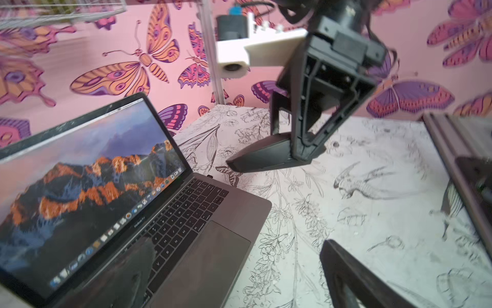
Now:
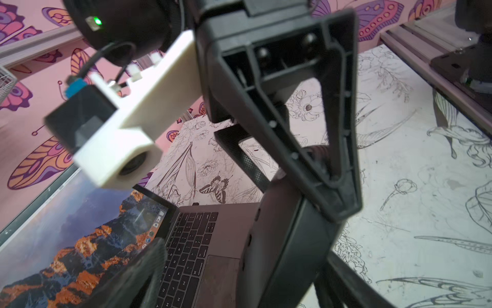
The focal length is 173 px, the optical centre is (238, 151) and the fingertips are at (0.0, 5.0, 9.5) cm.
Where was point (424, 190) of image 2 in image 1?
[408, 252]
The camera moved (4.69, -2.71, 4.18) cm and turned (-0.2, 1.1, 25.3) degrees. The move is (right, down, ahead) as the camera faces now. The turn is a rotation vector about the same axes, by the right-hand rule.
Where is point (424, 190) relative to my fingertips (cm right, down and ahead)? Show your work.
Match in image 1: (408, 252)
Lens distortion: small, but non-square pixels can throw off triangulation
Depth by eye ≈ 21.1 cm
Right of the camera ≈ 22.8 cm
Down from the camera ≈ 4.5 cm
Offset = (right, down, depth) - fingertips = (22.8, 4.5, 21.1) - (0.0, 5.0, 9.5) = (22.8, -0.5, 11.6) cm
Between the fingers? no
